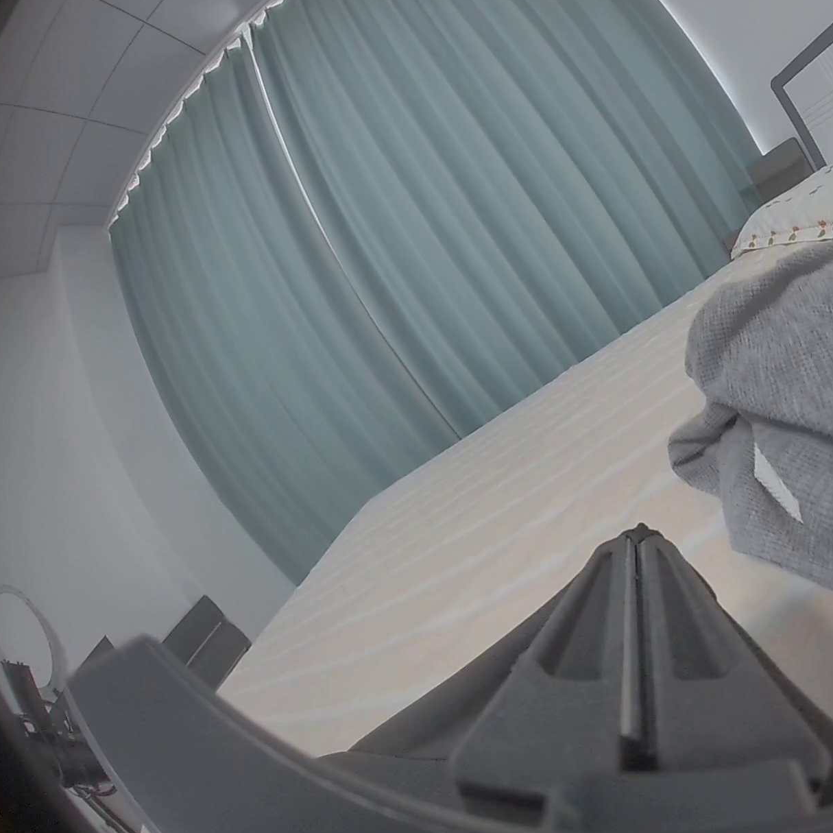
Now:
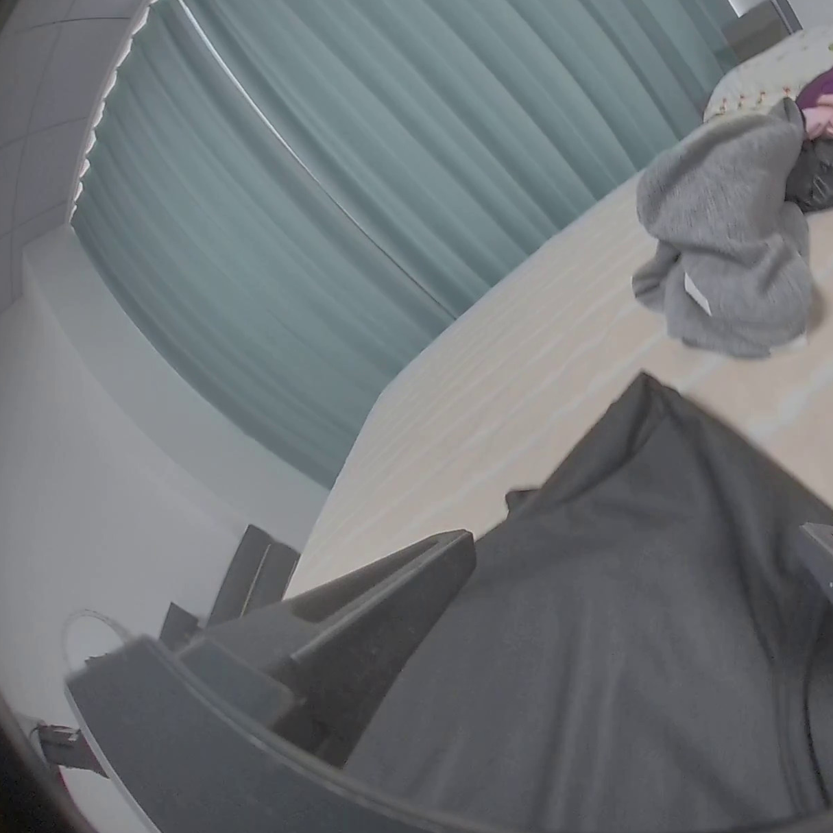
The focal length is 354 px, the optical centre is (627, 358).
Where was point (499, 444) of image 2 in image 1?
[473, 641]
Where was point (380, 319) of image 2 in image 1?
[381, 424]
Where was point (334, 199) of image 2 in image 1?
[357, 294]
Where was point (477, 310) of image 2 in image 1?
[481, 436]
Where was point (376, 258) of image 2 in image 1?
[387, 361]
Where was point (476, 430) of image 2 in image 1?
[449, 605]
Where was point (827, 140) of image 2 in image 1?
out of view
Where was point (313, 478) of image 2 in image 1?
[282, 570]
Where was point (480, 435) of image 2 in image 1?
[452, 614]
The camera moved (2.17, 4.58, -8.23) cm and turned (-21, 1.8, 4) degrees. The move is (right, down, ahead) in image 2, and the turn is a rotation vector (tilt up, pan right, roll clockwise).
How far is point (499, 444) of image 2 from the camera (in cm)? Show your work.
Match in image 1: (473, 641)
Lens distortion: too large to triangulate
Depth by eye ≈ 37.2 cm
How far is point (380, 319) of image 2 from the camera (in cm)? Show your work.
Match in image 1: (381, 424)
Lens distortion: too large to triangulate
Depth by eye ≈ 140.6 cm
